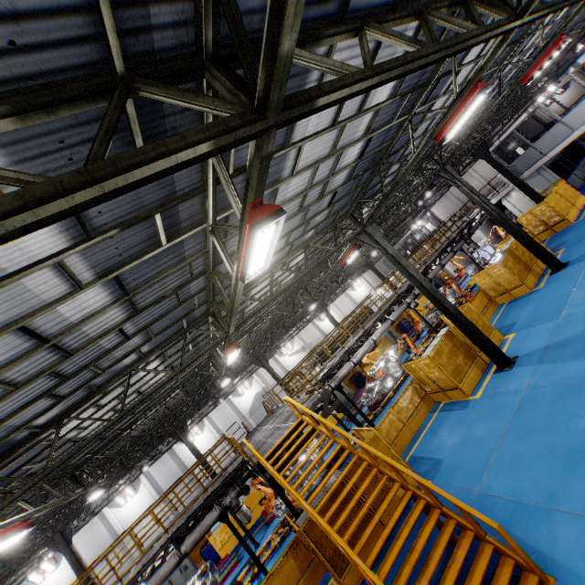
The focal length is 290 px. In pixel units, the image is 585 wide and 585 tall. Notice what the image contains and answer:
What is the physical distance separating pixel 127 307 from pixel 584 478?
34.1ft

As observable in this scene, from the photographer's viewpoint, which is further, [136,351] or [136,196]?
[136,351]

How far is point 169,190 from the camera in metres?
4.41

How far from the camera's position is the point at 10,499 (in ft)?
22.3

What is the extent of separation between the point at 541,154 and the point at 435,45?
2428 cm

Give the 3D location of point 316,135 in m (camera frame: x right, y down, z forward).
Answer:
(0.51, -3.28, 6.13)

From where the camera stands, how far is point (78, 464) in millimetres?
13203

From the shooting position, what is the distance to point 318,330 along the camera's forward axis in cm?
4394

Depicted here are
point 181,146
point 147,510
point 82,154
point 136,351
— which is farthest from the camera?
point 147,510

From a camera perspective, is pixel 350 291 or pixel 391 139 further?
pixel 350 291

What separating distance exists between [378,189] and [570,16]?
852 cm

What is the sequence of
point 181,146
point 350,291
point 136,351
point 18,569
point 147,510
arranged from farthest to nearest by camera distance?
point 350,291 > point 18,569 > point 147,510 > point 136,351 > point 181,146

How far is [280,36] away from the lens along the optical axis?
2377 mm

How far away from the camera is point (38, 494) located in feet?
33.1

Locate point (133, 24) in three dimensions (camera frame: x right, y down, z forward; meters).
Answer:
(-1.40, -2.37, 2.58)

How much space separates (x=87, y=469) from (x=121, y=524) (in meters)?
22.2

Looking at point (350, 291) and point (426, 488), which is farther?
point (350, 291)

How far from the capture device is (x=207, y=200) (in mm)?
4988

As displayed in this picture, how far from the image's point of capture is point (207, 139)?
267 centimetres

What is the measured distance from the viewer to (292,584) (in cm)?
978

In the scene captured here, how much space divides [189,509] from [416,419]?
37.7 feet

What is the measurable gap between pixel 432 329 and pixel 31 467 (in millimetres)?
20907

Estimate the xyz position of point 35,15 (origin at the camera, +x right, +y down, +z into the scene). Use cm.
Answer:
(-188, -202, 213)
